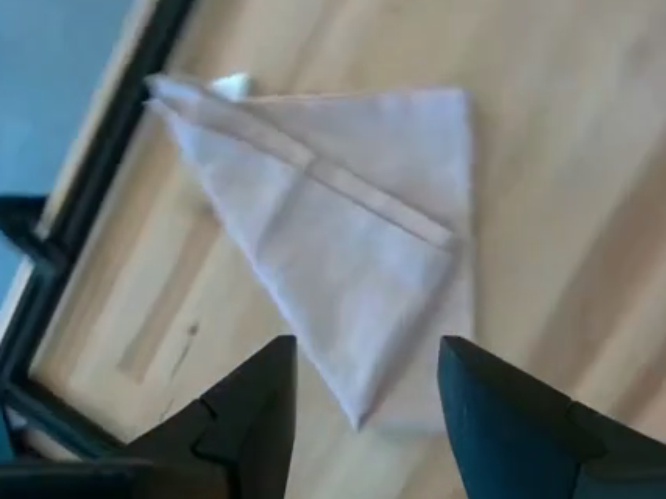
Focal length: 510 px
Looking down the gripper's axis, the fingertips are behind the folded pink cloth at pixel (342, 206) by 245mm.
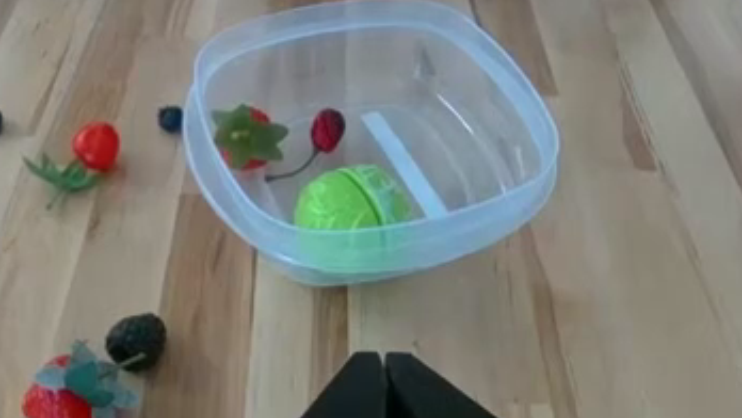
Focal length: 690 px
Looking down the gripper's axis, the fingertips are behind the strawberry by 143mm.
